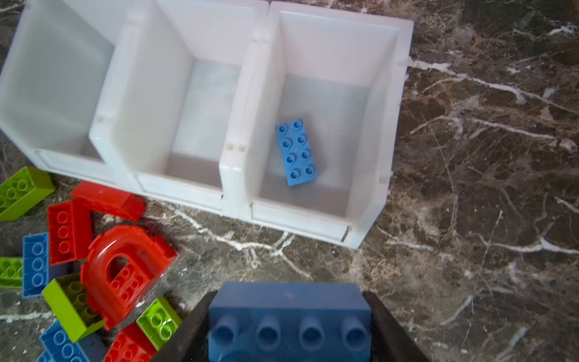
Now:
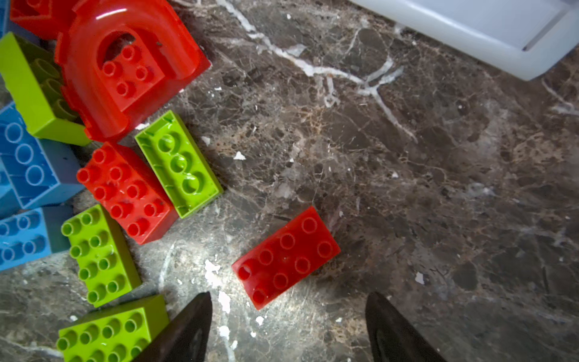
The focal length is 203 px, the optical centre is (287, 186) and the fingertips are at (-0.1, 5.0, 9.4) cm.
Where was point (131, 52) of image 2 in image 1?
[127, 271]
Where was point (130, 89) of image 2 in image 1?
[129, 295]
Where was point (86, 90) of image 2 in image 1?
[102, 298]
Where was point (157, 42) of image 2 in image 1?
[141, 254]
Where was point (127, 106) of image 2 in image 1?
[128, 304]
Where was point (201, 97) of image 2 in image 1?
[175, 277]
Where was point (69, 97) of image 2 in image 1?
[92, 304]
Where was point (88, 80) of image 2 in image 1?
[102, 291]
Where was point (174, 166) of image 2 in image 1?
[164, 333]
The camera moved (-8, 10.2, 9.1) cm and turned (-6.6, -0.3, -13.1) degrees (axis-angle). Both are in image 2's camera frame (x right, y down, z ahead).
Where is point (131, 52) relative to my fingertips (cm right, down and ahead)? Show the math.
In image 1: (127, 271)
Lens distortion: small, but non-square pixels can throw off triangulation
Depth by eye ≈ 13.6 cm
Right of the camera ≈ -10.4 cm
Down from the camera ≈ -8.5 cm
From the fingertips = (right, down, depth) − fingertips = (-10.4, -8.5, 13.6) − (-0.1, 5.0, 9.4) = (-10.3, -13.5, 4.2) cm
Would the fingertips close on that exact spot? no
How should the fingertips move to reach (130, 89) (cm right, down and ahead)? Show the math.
In image 1: (129, 295)
Lens distortion: small, but non-square pixels can throw off triangulation
Depth by eye ≈ 13.6 cm
Right of the camera ≈ -10.5 cm
Down from the camera ≈ -6.1 cm
From the fingertips = (right, down, depth) − fingertips = (-10.5, -6.1, 13.6) − (-0.1, 5.0, 9.4) = (-10.4, -11.1, 4.2) cm
Would the fingertips close on that exact spot? no
